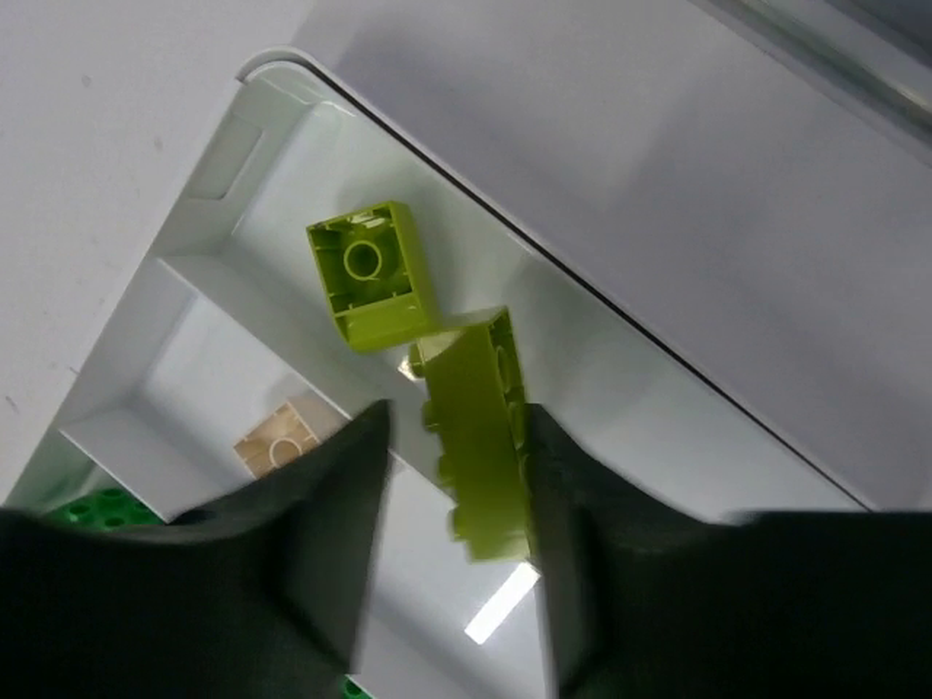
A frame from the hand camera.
Input: With the gripper at the image centre, which of its sides is less likely to bump the white tray at pixel [156, 389], right or left?
A. right
B. left
Output: A
Input: Is the white tray at pixel [156, 389] farther from the left or right edge of the photo?
A. left
B. right
Output: B
